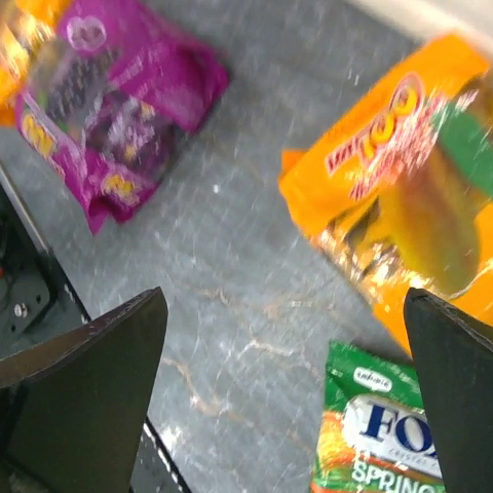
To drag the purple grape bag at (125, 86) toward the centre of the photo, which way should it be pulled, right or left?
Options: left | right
right
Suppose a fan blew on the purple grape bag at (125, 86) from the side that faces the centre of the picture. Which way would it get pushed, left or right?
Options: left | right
left
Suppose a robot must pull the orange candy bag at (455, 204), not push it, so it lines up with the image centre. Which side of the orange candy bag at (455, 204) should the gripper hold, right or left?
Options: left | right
left
